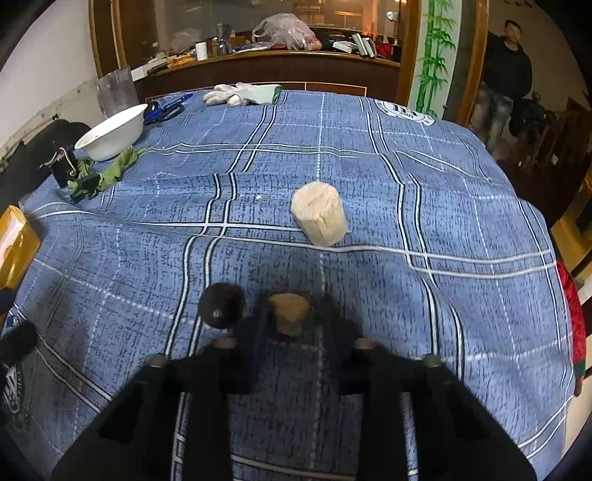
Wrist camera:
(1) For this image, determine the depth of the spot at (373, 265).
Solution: Roughly 0.140 m.
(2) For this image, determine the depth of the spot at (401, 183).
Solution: Roughly 0.173 m.
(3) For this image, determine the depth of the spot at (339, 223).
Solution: Roughly 0.143 m.
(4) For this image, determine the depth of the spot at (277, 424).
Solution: Roughly 0.086 m.
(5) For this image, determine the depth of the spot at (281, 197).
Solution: Roughly 0.182 m.
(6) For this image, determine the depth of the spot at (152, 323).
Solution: Roughly 0.117 m.
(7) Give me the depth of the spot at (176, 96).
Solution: Roughly 0.437 m.
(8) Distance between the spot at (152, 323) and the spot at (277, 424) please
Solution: Roughly 0.094 m.
